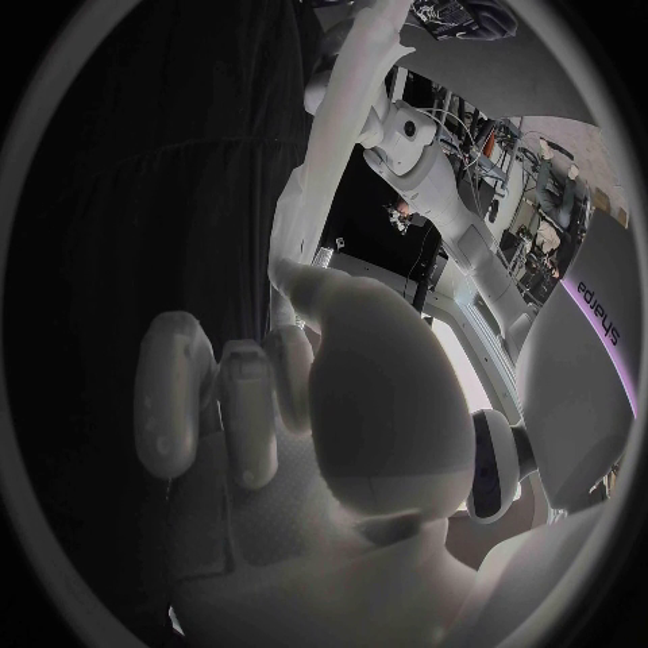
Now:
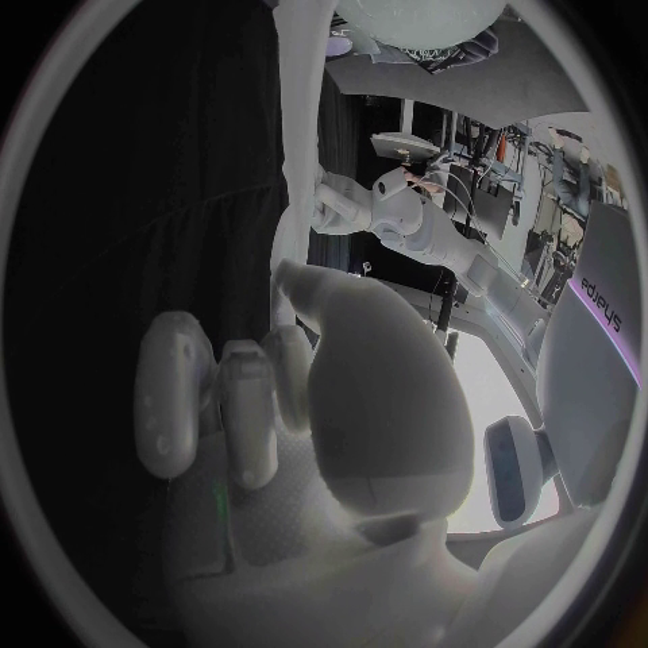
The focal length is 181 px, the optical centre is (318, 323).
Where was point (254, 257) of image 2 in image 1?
[216, 218]
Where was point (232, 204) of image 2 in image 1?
[194, 155]
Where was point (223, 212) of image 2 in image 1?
[182, 163]
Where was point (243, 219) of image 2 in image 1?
[206, 173]
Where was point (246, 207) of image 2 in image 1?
[210, 160]
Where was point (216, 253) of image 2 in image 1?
[171, 209]
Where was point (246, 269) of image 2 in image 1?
[206, 231]
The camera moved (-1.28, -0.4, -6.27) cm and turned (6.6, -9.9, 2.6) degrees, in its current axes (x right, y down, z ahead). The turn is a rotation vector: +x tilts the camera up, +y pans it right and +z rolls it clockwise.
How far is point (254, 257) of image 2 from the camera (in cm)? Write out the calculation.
Match in image 1: (216, 218)
Lens distortion: too large to triangulate
Estimated depth ≈ 73.2 cm
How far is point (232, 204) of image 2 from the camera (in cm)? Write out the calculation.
Match in image 1: (194, 155)
Lens distortion: too large to triangulate
Estimated depth ≈ 53.9 cm
